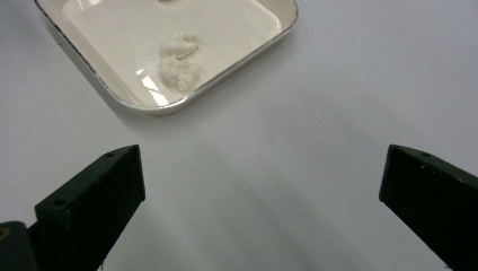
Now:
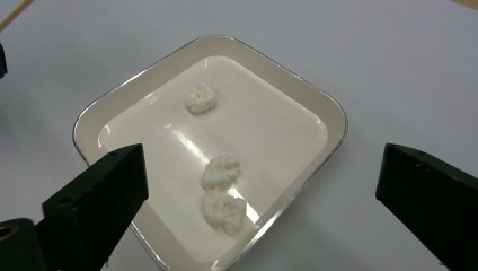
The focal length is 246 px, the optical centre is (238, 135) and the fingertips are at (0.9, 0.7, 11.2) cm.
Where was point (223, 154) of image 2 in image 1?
[183, 28]
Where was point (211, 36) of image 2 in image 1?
out of view
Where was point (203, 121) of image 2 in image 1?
[168, 5]
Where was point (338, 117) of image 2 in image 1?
[290, 10]
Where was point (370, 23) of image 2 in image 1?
out of view
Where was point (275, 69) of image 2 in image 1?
out of view
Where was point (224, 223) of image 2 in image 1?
[177, 79]
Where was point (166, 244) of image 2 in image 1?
[119, 88]
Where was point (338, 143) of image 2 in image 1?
[287, 28]
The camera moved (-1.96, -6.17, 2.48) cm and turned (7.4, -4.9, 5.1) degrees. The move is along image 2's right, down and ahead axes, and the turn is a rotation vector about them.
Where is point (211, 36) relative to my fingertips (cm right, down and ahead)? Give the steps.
Same point in image 1: out of view, so can't triangulate
Depth ≈ 21.6 cm
Right of the camera = (x - centre x) * depth / focal length = (211 - 238) * 21.6 / 246 = -2.4 cm
Down from the camera = (y - centre y) * depth / focal length = (36 - 135) * 21.6 / 246 = -8.7 cm
Offset = (right, down, depth) - fingertips = (-2.4, -8.7, 21.6) - (0.9, 0.7, 11.2) = (-3.3, -9.4, 10.4) cm
Would closing now pinch that exact spot? no
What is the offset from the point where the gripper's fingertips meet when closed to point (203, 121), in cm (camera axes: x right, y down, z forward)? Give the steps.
Same point in image 1: (168, 5)
Lens distortion: small
Without the rotation = (168, 5) rotated by (-7.4, 4.9, -5.1) degrees = (184, 51)
Parallax in y = 51 - 121 = -70 px
Pixels from centre = 51 - 135 = -84 px
Depth = (focal length * move down - pixels from centre * move ahead) / parallax = (246 * (-6.17) - (-84) * 2.48) / (-70) = (-1517.82 - (-208.32)) / (-70) = -1309.5 / (-70) = 18.7 cm
Right of the camera = (x - centre x) * depth / focal length = (203 - 238) * 18.7 / 246 = -2.7 cm
Down from the camera = (y - centre y) * depth / focal length = (121 - 135) * 18.7 / 246 = -1.1 cm
Offset = (right, down, depth) - fingertips = (-2.7, -1.1, 18.7) - (0.9, 0.7, 11.2) = (-3.6, -1.8, 7.5) cm
Would closing now pinch that exact spot? no
